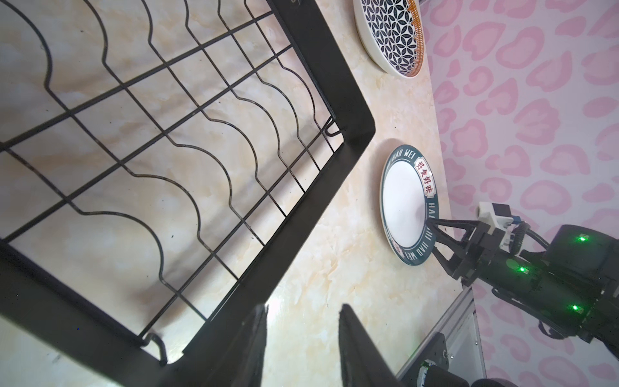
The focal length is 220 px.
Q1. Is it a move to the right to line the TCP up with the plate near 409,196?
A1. Yes.

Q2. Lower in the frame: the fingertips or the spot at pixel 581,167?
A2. The fingertips.

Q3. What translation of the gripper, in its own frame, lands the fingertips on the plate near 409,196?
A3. Right by 20.8 cm; down by 10.7 cm; forward by 30.7 cm.

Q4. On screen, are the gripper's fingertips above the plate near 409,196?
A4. No.

